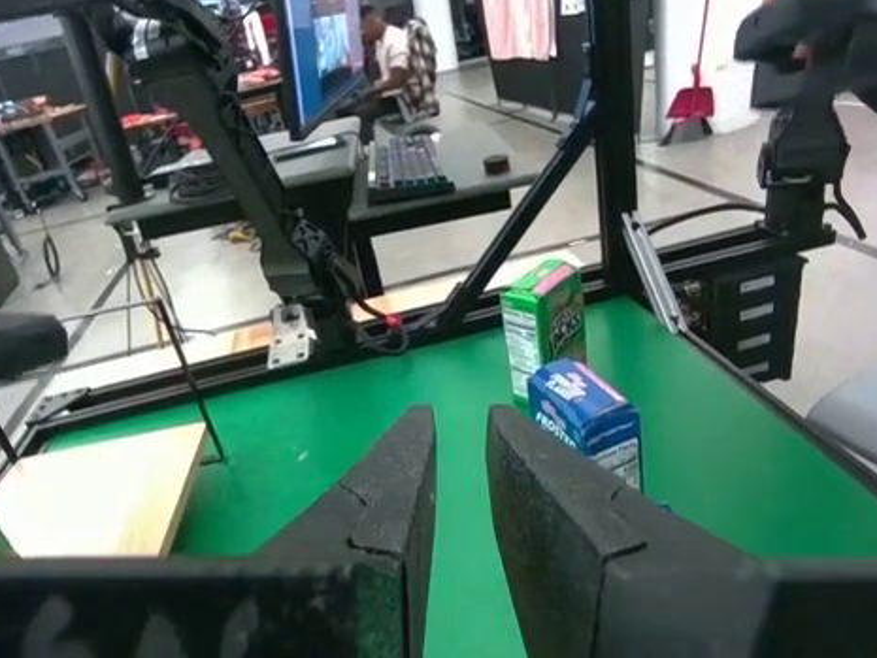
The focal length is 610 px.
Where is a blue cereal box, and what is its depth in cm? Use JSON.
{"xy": [581, 411], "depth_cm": 37.3}
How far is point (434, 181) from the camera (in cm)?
110.3
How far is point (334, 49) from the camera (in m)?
1.136
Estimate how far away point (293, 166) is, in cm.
114.0
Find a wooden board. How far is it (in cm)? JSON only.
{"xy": [87, 500], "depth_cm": 52.0}
